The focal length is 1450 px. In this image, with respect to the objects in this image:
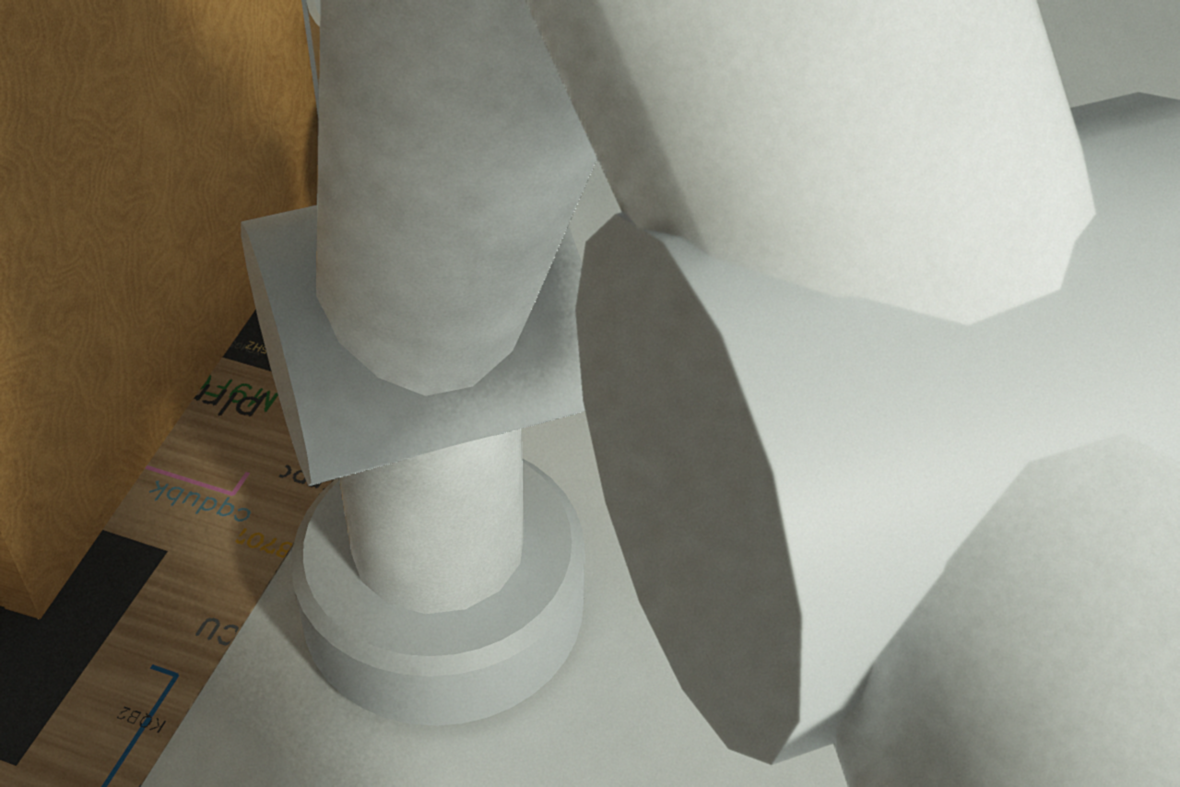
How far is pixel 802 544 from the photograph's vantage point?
144 mm

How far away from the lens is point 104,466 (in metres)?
0.470

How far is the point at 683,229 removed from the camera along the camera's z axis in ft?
0.509

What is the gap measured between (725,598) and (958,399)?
3.7cm

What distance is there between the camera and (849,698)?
15.4 centimetres

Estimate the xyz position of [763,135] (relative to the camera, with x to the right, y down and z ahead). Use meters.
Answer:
(0.017, -0.025, 0.143)

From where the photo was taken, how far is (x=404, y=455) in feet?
1.165

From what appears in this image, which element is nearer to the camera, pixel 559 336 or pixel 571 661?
pixel 559 336

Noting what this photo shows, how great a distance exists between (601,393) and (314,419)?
15.4 cm

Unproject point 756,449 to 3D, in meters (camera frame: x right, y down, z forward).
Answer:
(0.017, 0.006, 0.145)

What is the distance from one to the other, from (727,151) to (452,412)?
0.208 m

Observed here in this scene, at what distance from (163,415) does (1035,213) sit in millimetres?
401

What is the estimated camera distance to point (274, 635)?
45.3cm

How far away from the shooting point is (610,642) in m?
0.454

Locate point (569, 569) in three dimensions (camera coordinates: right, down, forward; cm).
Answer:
(-0.6, 5.2, 43.0)

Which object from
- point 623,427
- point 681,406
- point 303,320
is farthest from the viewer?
point 303,320

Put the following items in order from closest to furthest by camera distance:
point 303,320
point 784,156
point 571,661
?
point 784,156 → point 303,320 → point 571,661

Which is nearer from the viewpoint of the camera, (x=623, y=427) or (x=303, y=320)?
(x=623, y=427)

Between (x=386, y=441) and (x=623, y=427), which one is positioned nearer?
(x=623, y=427)

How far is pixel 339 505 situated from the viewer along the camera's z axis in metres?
0.445

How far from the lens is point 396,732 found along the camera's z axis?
0.431m

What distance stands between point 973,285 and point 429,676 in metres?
0.287

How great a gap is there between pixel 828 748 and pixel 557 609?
9.1cm
